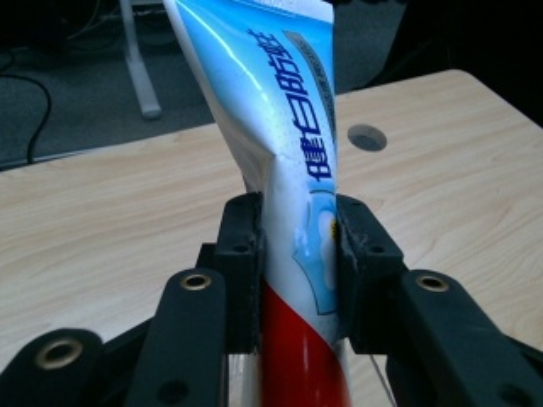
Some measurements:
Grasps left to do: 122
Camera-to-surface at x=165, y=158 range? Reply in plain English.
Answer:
The surface at x=165, y=158 lies at roughly 15.3 in from the camera.
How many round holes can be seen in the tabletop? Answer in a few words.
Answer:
One round hole
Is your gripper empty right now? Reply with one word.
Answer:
No
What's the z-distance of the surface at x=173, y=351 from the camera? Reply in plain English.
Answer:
The distance from the camera to the surface at x=173, y=351 is 2.1 in.
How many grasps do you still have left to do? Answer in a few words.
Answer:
122 grasps
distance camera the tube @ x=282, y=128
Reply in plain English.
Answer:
The distance from the camera to the tube @ x=282, y=128 is 3.6 in.
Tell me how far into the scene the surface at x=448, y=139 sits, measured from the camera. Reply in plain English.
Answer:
The camera is separated from the surface at x=448, y=139 by 18.6 in.
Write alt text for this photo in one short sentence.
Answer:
A black gripper squeezes a blue, white and red tube above a light wood-grain table.
